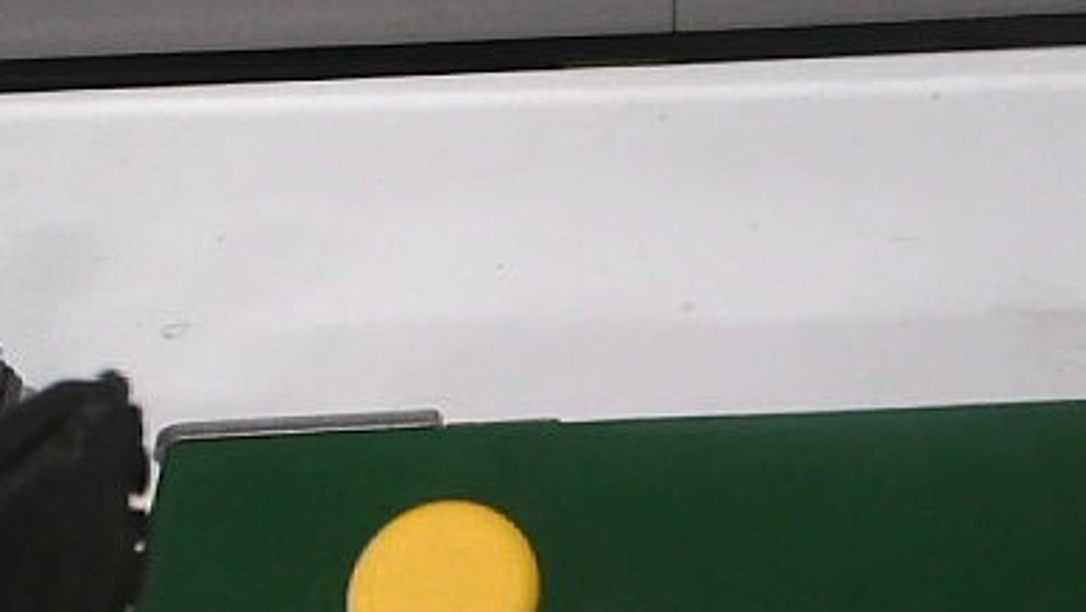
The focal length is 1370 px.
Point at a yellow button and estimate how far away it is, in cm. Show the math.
Location: (445, 585)
Edges: (347, 595), (537, 595)
Apparent span = 537 − 347 = 190 px
Physical span ≈ 3.9 cm
Distance from the camera = focal length × physical span / apparent span = 1370 × 3.9 / 190 = 28.1 cm
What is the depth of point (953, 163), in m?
0.518
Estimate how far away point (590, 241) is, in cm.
49.9
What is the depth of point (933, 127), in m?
0.531
